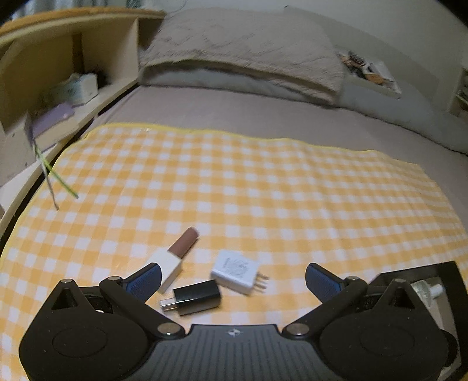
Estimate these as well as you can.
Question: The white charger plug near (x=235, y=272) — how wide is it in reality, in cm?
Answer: ~3.8 cm.

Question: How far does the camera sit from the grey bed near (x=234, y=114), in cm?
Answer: ~54.6 cm.

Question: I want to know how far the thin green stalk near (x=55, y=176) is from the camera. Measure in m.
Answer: ~0.285 m.

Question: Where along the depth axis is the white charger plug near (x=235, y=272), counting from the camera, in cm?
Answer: ~22.5 cm.

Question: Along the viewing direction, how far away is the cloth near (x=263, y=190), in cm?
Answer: ~35.5 cm.

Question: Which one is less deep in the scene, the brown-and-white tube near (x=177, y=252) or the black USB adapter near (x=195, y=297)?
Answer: The black USB adapter.

